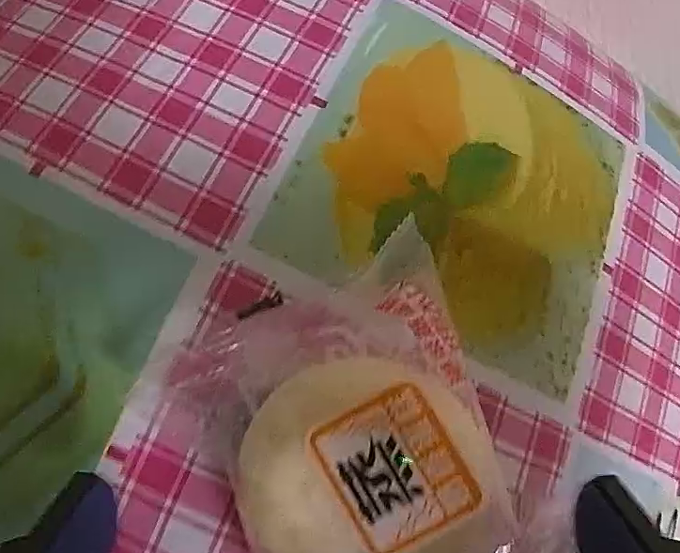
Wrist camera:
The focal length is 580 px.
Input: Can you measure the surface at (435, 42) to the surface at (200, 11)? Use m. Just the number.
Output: 0.086
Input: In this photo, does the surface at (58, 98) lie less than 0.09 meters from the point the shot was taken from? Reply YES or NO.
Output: NO.
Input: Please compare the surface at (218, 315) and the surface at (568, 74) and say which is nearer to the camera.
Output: surface at (218, 315)
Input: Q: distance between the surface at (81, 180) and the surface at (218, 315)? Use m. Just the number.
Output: 0.056
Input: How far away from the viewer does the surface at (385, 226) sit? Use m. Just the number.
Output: 0.176
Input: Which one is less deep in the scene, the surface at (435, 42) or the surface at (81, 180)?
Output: surface at (81, 180)
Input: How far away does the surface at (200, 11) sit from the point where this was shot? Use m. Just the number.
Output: 0.181
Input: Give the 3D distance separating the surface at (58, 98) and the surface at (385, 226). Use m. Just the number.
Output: 0.110
